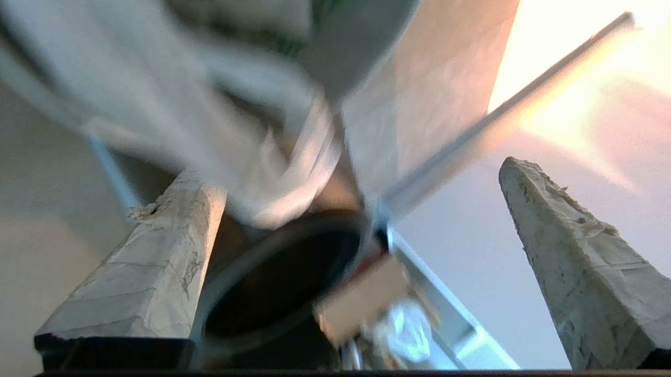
Q1. Distance from camera: which is greater, the point at 31,269 or the point at 554,35? Answer in a sentence.
A1. That would be the point at 554,35.

Q2. Guess how far the point at 633,166 is from the lens. Report lengths in m. Tell me briefly.
A2. Maybe 1.011m.

Q3. For this image, is the camera closer to the point at 630,170 or not, when compared with the point at 371,58? Return a boolean.
A3. False

Q4. distance from camera to the point at 333,359 (m)? Tell me briefly.
A4. 1.023m, roughly.

Q5. distance from camera to the point at 563,173 (m)? Answer in a sentence.
A5. It's 1.032m away.

